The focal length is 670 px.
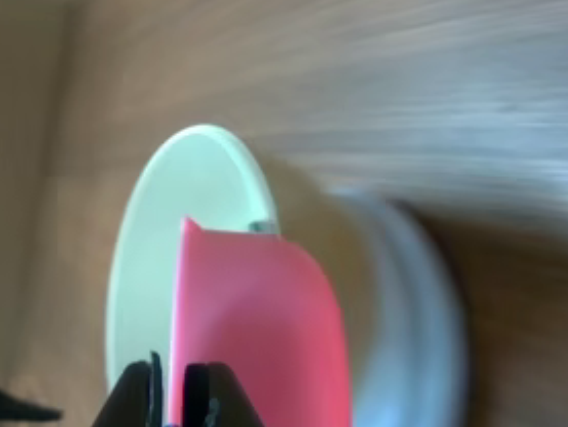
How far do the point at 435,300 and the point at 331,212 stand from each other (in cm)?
5.6

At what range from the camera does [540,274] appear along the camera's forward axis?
27.5cm

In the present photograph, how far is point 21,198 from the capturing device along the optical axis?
968 millimetres

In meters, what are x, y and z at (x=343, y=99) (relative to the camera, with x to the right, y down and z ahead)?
(0.033, -0.066, 0.387)

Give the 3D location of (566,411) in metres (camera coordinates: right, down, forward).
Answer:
(0.099, 0.070, 0.262)

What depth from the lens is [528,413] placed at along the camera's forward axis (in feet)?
0.90

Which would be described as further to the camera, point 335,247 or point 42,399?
point 42,399

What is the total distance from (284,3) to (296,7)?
0.66 inches

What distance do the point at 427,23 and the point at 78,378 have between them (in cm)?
56.0

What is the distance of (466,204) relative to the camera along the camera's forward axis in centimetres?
30.8

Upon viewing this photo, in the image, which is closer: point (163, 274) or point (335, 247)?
point (335, 247)

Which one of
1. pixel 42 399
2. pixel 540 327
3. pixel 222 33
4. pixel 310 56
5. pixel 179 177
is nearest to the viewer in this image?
pixel 540 327

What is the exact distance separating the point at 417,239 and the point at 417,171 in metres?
0.04

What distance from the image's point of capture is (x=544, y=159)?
27.7 cm

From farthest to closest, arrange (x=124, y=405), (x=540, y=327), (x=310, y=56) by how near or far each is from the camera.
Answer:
1. (x=310, y=56)
2. (x=540, y=327)
3. (x=124, y=405)

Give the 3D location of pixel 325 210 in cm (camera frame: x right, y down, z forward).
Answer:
(1.6, -0.2, 28.4)

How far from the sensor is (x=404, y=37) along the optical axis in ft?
1.15

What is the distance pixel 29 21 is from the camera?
93.9 centimetres

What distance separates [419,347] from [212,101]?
0.30 metres

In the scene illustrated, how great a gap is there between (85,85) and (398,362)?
2.242 ft

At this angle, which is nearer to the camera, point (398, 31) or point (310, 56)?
point (398, 31)

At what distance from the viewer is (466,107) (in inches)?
12.30

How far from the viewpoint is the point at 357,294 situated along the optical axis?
277 mm
